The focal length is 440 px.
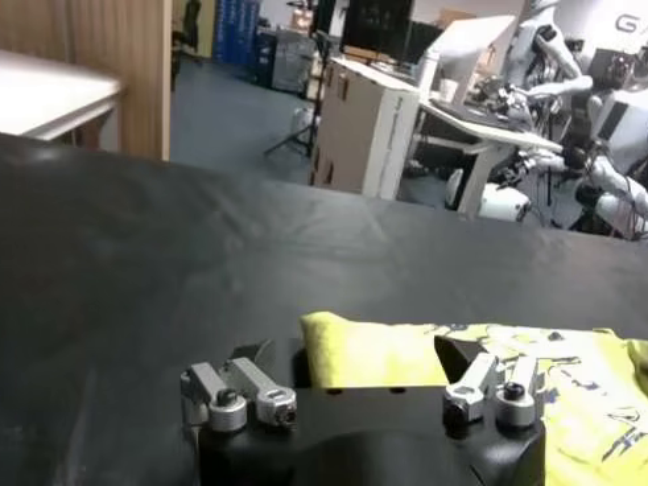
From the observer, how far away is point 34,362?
262 millimetres

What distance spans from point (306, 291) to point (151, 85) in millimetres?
889

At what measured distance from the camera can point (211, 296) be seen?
354 millimetres

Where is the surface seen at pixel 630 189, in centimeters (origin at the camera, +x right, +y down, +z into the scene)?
(117.7, -20.5, 161.0)

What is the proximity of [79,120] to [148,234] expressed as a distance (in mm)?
585

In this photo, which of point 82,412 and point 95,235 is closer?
point 82,412

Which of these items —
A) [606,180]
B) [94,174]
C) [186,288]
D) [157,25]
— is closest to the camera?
[186,288]

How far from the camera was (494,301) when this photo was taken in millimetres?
434

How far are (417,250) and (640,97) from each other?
1974 mm

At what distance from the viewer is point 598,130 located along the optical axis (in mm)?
1966

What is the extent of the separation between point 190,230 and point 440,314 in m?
0.26

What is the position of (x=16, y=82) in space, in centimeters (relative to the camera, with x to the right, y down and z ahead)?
(-58.7, -30.6, 84.5)

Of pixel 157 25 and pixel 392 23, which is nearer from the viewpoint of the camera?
pixel 157 25

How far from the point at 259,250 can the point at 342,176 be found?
107.4 centimetres

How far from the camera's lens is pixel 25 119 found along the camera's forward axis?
2.200 feet

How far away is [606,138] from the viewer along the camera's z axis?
1.94 meters

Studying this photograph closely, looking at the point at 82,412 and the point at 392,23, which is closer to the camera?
the point at 82,412

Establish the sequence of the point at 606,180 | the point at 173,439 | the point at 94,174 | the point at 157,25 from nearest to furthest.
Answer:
the point at 173,439, the point at 94,174, the point at 157,25, the point at 606,180

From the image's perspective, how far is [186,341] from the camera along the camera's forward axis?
0.30 meters

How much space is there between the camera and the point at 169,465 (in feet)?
0.73

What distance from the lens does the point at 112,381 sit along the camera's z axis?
26.2cm

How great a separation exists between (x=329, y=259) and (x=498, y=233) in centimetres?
29.4

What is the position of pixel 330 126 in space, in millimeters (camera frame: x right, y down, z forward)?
(26, -444, 1658)
